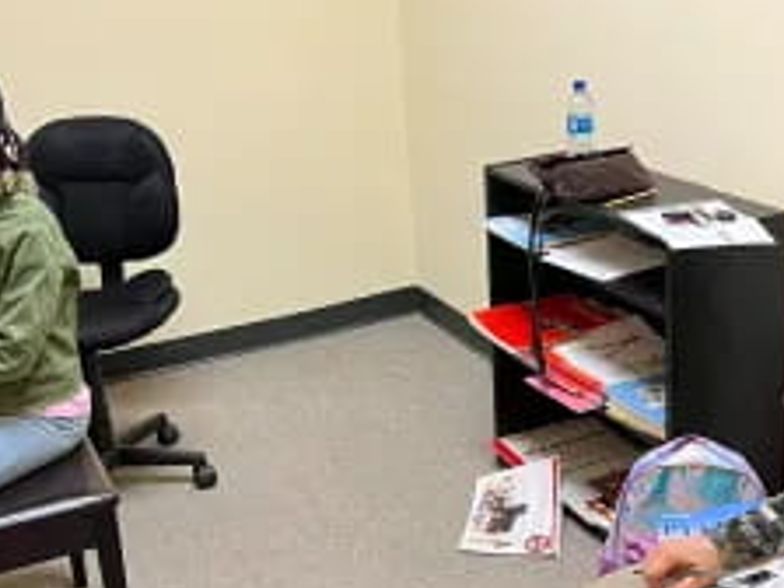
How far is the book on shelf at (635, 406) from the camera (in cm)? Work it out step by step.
Opposite edges: (655, 374), (655, 439)
True size ≈ 13.2 cm
Apparent size = 439 - 374 = 65 px
Focal length ≈ 1260 px
Depth = focal length · true size / apparent size = 1260 · 13.2 / 65 = 255.9 cm
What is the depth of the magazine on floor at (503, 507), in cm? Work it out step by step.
Opposite edges: (460, 532), (561, 532)
True size ≈ 22.6 cm
Apparent size = 561 - 460 = 101 px
Depth = focal length · true size / apparent size = 1260 · 22.6 / 101 = 281.9 cm
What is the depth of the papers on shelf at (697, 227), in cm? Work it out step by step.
Opposite edges: (621, 212), (774, 242)
True size ≈ 30.0 cm
Apparent size = √((774 - 621)² + (242 - 212)²) = 156 px
Depth = focal length · true size / apparent size = 1260 · 30.0 / 156 = 242.3 cm
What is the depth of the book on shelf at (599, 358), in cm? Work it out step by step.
Opposite edges: (552, 381), (660, 335)
True size ≈ 25.8 cm
Apparent size = √((660 - 552)² + (381 - 335)²) = 117 px
Depth = focal length · true size / apparent size = 1260 · 25.8 / 117 = 277.8 cm
